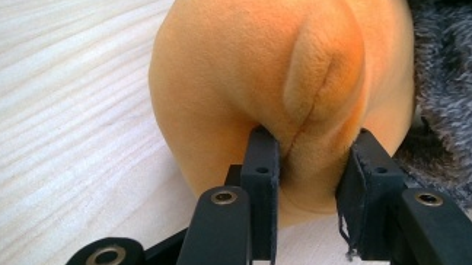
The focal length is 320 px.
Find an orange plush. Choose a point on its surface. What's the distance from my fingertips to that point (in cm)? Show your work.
Where the fingertips would meet: at (308, 155), depth: about 11.4 cm
Orange plush: at (284, 51), depth: about 7.7 cm
Forward = object depth - fingertip depth = 7.7 - 11.4 = -3.7 cm
Right of the fingertips: about -0.9 cm
Down from the fingertips: about -2.8 cm
Distance = sqrt(forward^2 + right^2 + down^2) = sqrt((-3.7)^2 + (-0.9)^2 + (-2.8)^2) = 4.7 cm
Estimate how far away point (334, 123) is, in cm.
8.4
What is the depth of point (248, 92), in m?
0.084
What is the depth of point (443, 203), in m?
0.069
